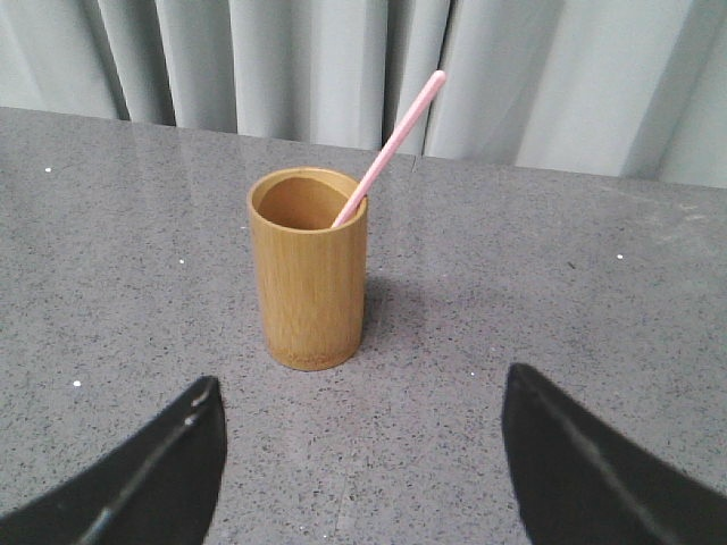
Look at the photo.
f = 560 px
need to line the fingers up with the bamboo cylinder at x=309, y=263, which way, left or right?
Left, I think.

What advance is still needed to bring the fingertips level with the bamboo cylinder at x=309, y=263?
8.9 in more.

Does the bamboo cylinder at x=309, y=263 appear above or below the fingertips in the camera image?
In the camera image, the bamboo cylinder at x=309, y=263 is above the fingertips.

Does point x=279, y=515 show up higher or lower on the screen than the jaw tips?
Point x=279, y=515 is lower in the image.

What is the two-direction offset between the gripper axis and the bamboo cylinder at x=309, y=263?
The gripper should go 1.4 in left and 2.1 in down.

